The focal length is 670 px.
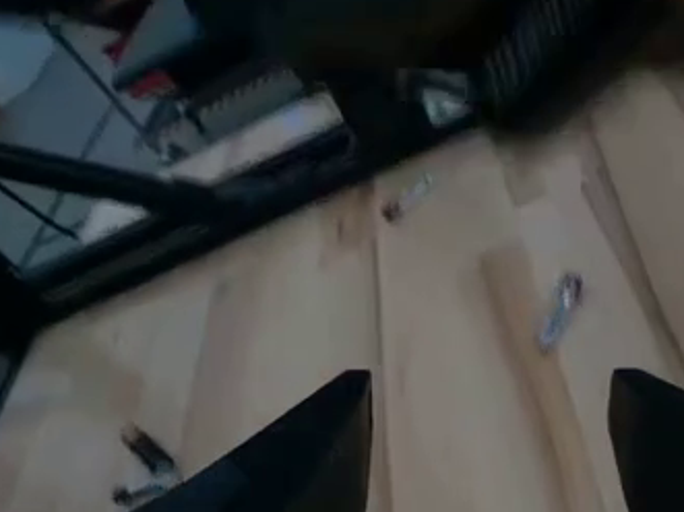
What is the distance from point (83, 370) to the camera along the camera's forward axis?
530mm

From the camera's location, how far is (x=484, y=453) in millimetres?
296

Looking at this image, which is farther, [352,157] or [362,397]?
[352,157]

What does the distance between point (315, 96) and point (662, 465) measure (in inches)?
23.83

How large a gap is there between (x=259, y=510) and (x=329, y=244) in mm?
416

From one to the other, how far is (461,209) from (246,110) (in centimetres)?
36.4

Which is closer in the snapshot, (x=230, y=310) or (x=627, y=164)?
(x=627, y=164)

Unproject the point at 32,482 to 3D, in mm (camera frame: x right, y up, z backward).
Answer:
(-203, -150, -465)

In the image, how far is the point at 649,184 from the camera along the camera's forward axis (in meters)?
0.36

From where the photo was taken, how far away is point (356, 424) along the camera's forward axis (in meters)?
0.09

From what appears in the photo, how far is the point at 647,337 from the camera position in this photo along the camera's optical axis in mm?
293

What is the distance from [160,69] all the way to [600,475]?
705 millimetres

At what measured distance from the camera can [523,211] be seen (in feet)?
1.30

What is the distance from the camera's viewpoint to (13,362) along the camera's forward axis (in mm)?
596

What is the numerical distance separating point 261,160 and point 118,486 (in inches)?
10.92

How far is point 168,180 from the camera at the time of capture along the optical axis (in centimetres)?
52.7

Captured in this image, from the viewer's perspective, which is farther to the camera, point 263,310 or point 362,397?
point 263,310

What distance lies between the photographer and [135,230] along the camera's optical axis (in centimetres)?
60.2

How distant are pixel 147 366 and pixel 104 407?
0.128 feet

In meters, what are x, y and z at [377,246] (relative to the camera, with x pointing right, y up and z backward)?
(0.025, 0.006, -0.448)

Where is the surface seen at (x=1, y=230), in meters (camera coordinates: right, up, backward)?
(-0.298, 0.022, -0.631)

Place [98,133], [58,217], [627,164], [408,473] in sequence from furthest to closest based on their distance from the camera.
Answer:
[98,133], [58,217], [627,164], [408,473]

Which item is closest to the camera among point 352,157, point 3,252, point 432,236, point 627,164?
point 627,164
